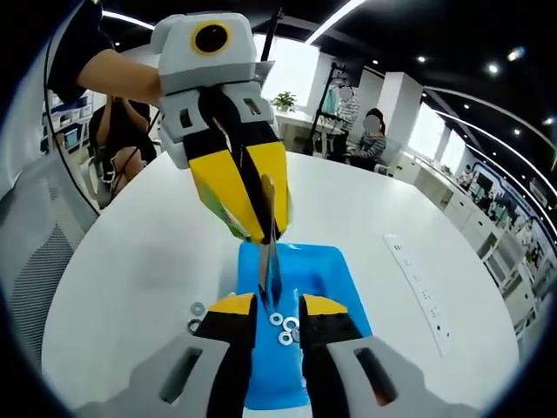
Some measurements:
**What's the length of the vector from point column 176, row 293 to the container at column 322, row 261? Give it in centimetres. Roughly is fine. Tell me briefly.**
I get 18 cm.

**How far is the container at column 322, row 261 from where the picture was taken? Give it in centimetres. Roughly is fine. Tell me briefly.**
About 22 cm from the camera.

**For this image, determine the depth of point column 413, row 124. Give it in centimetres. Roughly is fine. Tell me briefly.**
Depth: 294 cm.

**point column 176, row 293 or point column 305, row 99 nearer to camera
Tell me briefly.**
Point column 176, row 293 is in front.

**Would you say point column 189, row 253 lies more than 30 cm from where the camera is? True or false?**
False.

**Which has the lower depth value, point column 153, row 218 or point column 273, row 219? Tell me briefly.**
It looks like point column 273, row 219 is nearer.

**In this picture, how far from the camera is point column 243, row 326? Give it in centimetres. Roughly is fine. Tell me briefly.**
It's roughly 7 cm from the lens.

